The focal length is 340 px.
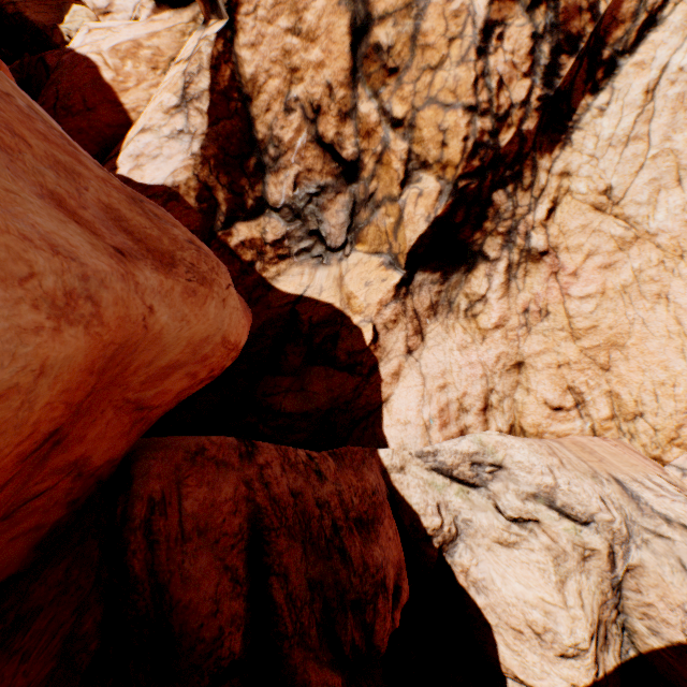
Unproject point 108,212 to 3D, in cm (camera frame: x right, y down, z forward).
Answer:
(-324, -182, 475)

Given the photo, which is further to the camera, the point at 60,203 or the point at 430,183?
the point at 430,183

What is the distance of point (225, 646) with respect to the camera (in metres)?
5.51

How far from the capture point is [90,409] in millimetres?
4613

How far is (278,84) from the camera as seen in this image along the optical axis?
13.9 metres

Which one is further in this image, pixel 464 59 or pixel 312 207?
pixel 312 207

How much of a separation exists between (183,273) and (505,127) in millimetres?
11758

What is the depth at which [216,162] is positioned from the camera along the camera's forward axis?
46.7 ft

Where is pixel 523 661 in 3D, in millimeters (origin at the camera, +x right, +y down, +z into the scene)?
(4785, 8469, 9141)

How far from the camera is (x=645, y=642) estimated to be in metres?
9.00

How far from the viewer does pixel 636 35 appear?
12.0 m

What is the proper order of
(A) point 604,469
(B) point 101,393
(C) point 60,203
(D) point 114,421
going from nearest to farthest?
(C) point 60,203 → (B) point 101,393 → (D) point 114,421 → (A) point 604,469

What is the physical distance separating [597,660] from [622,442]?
21.3ft

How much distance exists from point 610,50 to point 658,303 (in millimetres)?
9170

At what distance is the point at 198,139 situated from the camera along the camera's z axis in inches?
536

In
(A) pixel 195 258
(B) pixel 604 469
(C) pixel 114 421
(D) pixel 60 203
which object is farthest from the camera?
(B) pixel 604 469

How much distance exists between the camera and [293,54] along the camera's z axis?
43.8 feet

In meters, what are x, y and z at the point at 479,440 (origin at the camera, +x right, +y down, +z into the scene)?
(4.15, 2.97, 10.51)

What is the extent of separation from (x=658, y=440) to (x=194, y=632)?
51.8ft

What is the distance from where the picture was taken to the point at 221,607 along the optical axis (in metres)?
5.76

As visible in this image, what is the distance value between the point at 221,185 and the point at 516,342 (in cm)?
1369

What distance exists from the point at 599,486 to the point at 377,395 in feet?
22.5

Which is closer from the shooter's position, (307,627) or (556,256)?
(307,627)
